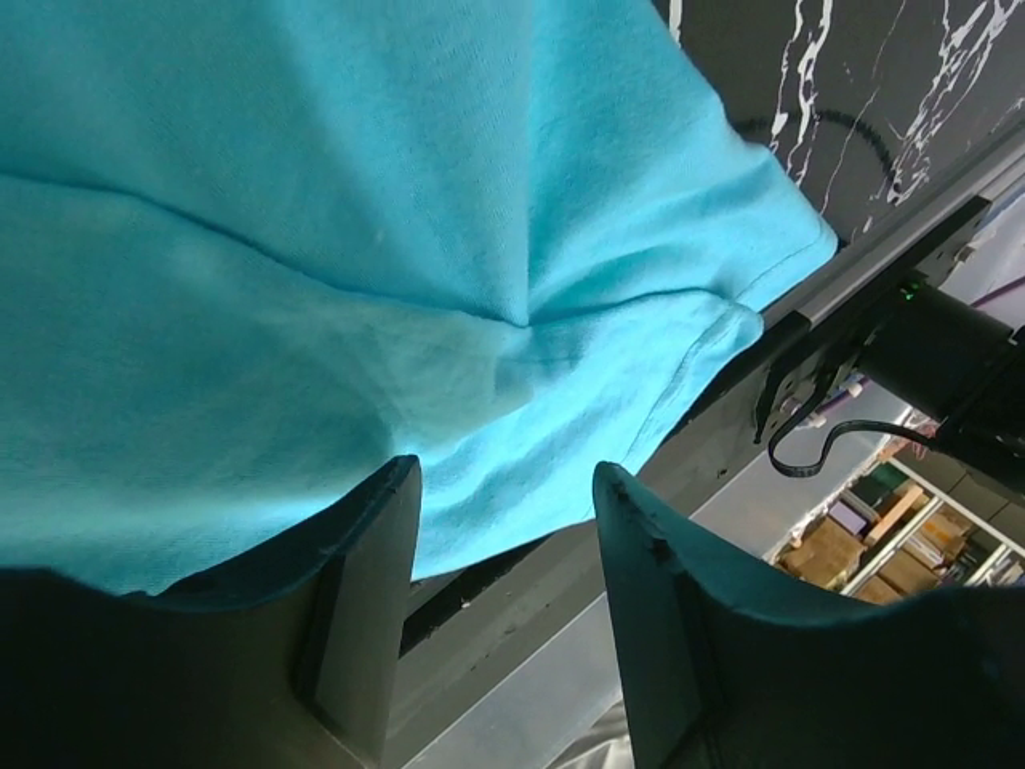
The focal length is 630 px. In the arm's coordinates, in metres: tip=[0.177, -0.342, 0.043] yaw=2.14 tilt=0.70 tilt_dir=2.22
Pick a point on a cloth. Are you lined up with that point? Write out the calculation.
Cloth: at (317, 239)
Going straight down, the gripper lands at: (471, 435)
Gap right in the image: about -0.023 m
Gap up in the image: about 0.061 m
Image right, in the arm's axes = (cos(yaw), sin(yaw)) = (cos(2.14), sin(2.14)) = (-0.539, 0.842)
Image up, in the arm's axes = (-sin(yaw), cos(yaw)) = (-0.842, -0.539)
Move = gap right * image right + gap up * image up = -0.023 * (-0.539, 0.842) + 0.061 * (-0.842, -0.539) = (-0.039, -0.052) m
Goal = tip + move = (0.177, -0.342) + (-0.039, -0.052) = (0.138, -0.394) m
Length of the move = sqrt((-0.039)^2 + (-0.052)^2) = 0.065 m
Lined up (within 0.02 m)? 0.065 >= 0.02, so no
